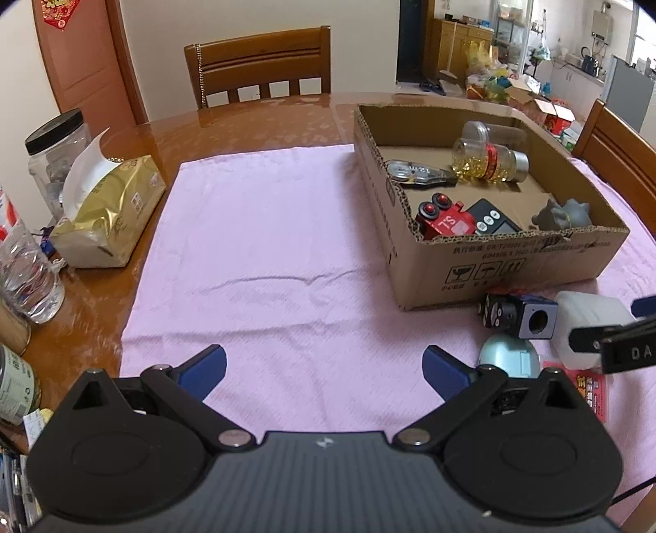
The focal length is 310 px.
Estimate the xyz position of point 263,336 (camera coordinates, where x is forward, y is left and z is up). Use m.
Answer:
(0.219, 0.045, -0.045)

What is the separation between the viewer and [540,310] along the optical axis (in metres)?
0.17

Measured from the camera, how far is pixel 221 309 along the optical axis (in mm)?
234

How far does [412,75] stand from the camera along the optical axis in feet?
10.39

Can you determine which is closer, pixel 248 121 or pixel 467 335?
pixel 467 335

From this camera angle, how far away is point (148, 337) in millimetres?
216

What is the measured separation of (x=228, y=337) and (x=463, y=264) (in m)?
0.18

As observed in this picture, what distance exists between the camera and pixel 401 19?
2705 millimetres

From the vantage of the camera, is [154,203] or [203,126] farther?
[203,126]

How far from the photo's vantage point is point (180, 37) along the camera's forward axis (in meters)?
1.33

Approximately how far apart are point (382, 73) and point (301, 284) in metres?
2.10

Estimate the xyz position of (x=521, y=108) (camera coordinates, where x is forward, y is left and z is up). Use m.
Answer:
(2.272, -1.990, 1.699)

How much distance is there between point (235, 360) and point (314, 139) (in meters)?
0.33

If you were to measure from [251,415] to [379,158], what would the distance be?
22.0 centimetres

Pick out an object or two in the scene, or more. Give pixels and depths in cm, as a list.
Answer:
- gold tissue pack [109,211]: 24.4 cm
- black timer [492,219]: 25.9 cm
- red toy train [442,219]: 23.2 cm
- pale blue disc [508,356]: 18.0 cm
- tape measure [414,174]: 30.4 cm

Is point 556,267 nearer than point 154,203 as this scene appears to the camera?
Yes

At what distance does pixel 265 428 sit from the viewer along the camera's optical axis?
17.7cm

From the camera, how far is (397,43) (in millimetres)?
1567
